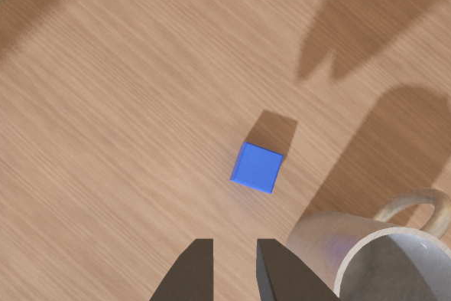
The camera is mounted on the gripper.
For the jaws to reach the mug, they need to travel 11.3 centimetres right, 5.2 centimetres down and 8.1 centimetres forward.
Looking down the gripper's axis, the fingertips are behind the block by 9.4 centimetres.
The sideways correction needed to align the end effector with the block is 2.1 centimetres right.
